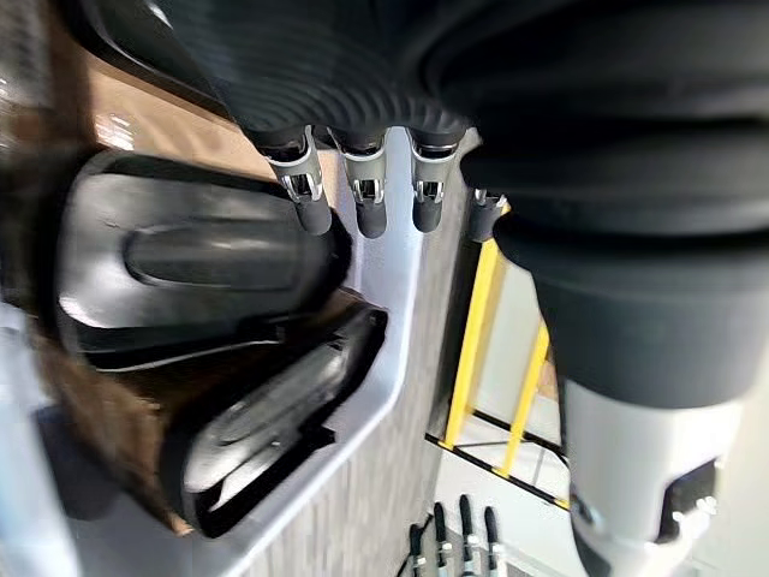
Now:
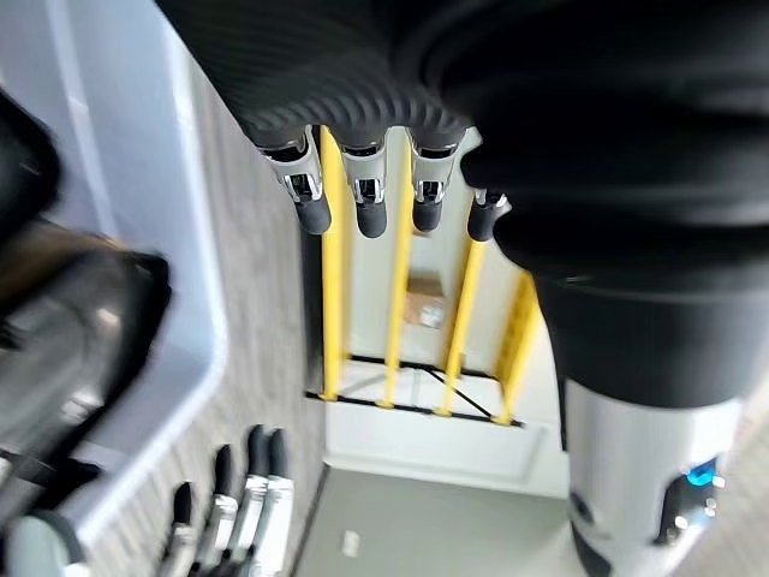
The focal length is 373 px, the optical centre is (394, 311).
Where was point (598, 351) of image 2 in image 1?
on the gripper
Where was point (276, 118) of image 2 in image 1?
on the gripper
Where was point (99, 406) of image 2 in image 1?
[332, 400]
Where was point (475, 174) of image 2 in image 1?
on the gripper
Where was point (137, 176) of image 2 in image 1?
[389, 262]
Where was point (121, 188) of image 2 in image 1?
[377, 267]
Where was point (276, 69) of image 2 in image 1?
on the gripper
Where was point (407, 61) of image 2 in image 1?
on the gripper
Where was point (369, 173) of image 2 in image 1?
on the gripper
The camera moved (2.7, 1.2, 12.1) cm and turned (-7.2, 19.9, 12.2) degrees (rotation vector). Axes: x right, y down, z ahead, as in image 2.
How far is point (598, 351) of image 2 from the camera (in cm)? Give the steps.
Match in image 1: it moves with the camera, so can't triangulate
Estimated depth ≈ 6.6 cm
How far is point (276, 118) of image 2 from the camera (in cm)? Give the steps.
Match in image 1: it moves with the camera, so can't triangulate
Estimated depth ≈ 8.9 cm
